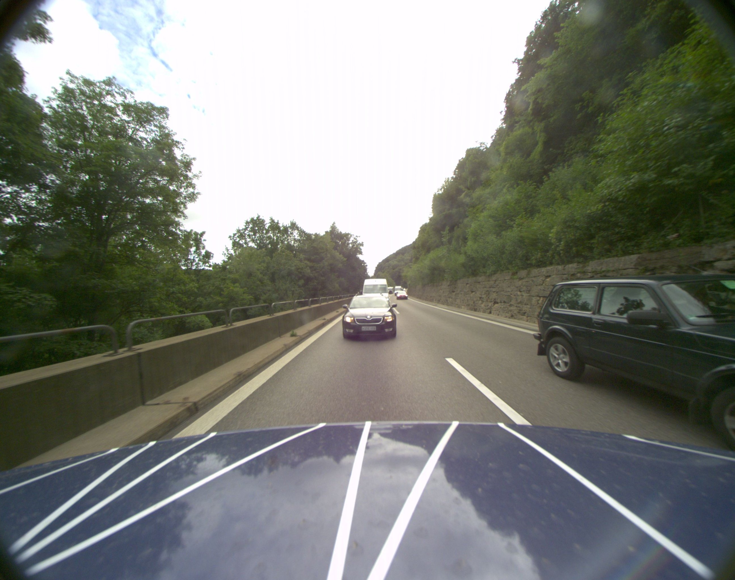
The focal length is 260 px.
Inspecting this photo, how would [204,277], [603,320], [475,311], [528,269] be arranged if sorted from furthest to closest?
[204,277]
[475,311]
[528,269]
[603,320]

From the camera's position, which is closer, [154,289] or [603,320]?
[603,320]

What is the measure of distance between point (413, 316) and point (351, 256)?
44939 millimetres

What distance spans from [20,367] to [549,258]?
20.0 meters

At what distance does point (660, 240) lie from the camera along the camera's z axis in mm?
6172

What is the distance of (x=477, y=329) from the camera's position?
10.1 metres

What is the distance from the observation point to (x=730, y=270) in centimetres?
481

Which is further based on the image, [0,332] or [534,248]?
[534,248]

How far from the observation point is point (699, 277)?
537 cm

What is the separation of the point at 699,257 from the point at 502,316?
3.94 meters

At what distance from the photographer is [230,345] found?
18.3 feet

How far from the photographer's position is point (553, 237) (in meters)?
9.39

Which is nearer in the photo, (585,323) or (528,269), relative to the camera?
(585,323)

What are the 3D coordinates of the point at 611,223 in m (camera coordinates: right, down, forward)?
(6.78, -1.95, 7.20)

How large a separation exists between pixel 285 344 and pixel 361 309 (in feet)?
10.8

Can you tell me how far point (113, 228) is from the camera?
915 centimetres

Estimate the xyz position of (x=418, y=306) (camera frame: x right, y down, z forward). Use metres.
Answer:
(4.57, 1.31, 24.06)

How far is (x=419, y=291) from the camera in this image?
4235 cm

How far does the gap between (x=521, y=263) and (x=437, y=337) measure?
672 centimetres

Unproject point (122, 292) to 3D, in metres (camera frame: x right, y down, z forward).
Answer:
(-8.29, 0.01, 8.69)

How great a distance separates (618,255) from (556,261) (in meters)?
2.49

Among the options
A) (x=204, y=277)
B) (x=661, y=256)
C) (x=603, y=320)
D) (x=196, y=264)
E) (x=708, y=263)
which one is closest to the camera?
(x=603, y=320)

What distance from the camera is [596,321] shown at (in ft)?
13.1
